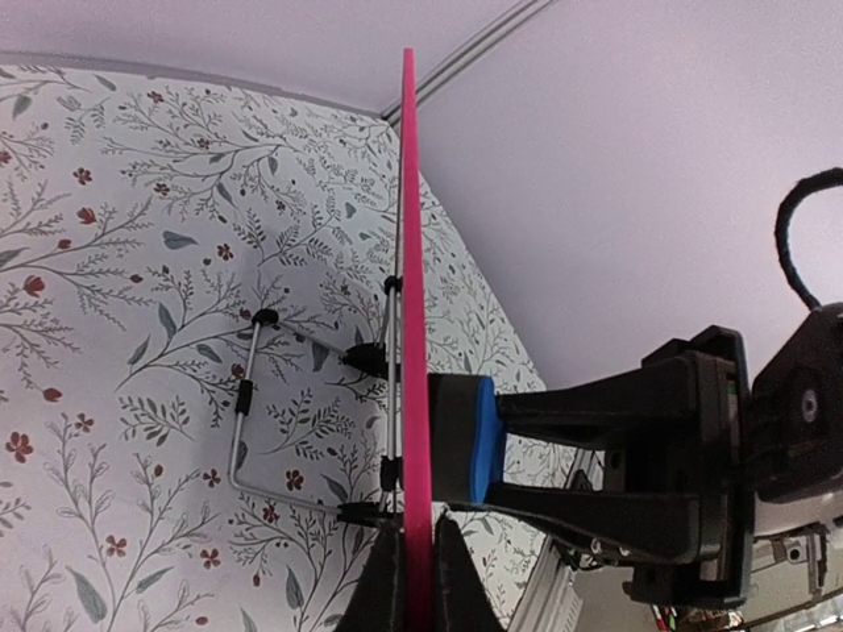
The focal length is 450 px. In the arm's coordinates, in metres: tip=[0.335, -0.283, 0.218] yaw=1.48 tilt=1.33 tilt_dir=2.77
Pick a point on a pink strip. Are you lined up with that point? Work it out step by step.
Pink strip: at (414, 362)
Where the gripper would land if lowered vertically: (419, 537)
Gap right in the image ~ -0.007 m
Gap up in the image ~ 0.045 m
Image right, in the arm's axes = (cos(yaw), sin(yaw)) = (cos(1.48), sin(1.48)) = (0.091, 0.996)
Image up, in the arm's axes = (-sin(yaw), cos(yaw)) = (-0.996, 0.091)
Move = gap right * image right + gap up * image up = -0.007 * (0.091, 0.996) + 0.045 * (-0.996, 0.091) = (-0.045, -0.003) m
New position = tip + move = (0.335, -0.283) + (-0.045, -0.003) = (0.290, -0.286) m
Length of the move = sqrt((-0.045)**2 + (-0.003)**2) = 0.045 m
Lined up (within 0.02 m)? 0.045 >= 0.02, so no
